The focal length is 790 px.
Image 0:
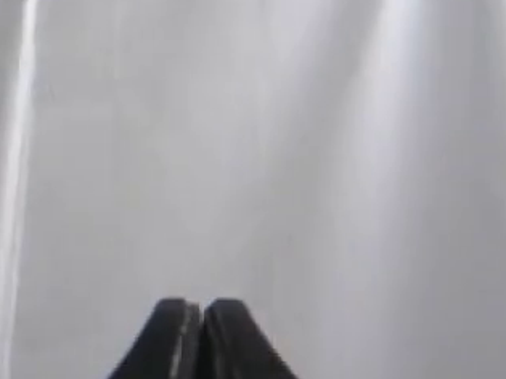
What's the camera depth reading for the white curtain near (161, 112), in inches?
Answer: About 29.9 inches
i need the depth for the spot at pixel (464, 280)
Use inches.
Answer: About 28.3 inches
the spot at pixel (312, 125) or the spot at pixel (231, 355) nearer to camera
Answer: The spot at pixel (231, 355)
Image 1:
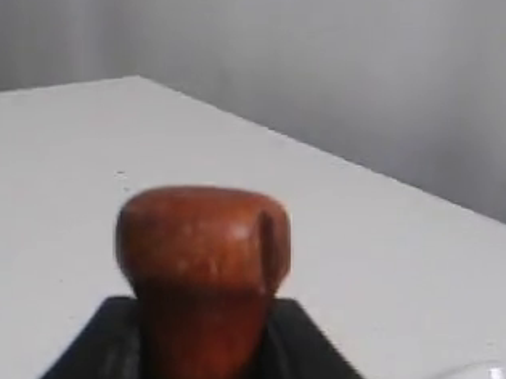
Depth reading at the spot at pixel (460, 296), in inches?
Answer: About 20.8 inches
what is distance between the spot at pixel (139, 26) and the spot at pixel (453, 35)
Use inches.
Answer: About 19.3 inches
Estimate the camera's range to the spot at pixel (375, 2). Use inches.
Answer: About 31.6 inches
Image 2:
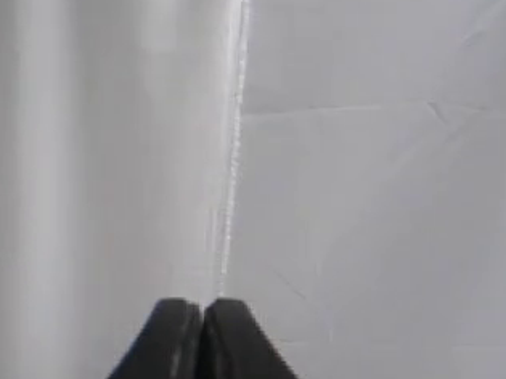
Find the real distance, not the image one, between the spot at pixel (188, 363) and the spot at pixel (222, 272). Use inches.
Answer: About 29.5 inches
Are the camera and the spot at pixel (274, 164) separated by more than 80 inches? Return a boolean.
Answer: False
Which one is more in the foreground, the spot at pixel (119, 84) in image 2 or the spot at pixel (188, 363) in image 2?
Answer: The spot at pixel (188, 363) in image 2
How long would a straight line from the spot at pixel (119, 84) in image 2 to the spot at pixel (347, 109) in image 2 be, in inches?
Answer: About 9.9 inches
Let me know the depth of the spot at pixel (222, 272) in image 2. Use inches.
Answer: About 33.1 inches
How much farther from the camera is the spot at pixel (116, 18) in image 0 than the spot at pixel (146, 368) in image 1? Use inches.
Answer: 26.6 inches
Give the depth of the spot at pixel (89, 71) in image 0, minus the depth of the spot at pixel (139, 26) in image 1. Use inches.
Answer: -12.7 inches
